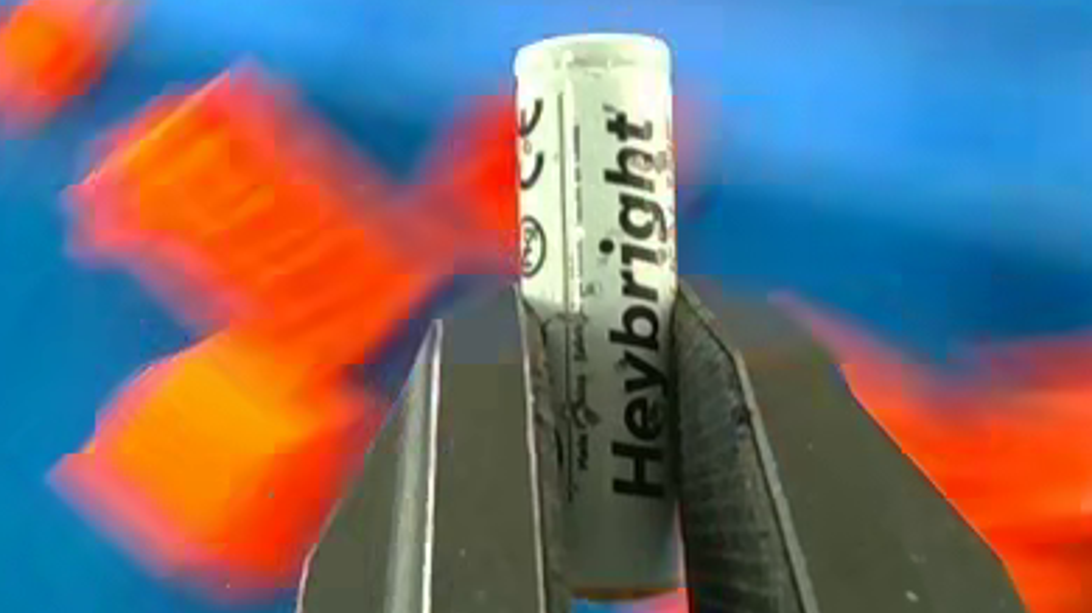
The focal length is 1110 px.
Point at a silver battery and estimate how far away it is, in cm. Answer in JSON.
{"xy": [595, 90], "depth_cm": 9.5}
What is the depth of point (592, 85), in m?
0.095
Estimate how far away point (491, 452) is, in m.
0.069
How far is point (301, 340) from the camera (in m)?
0.189
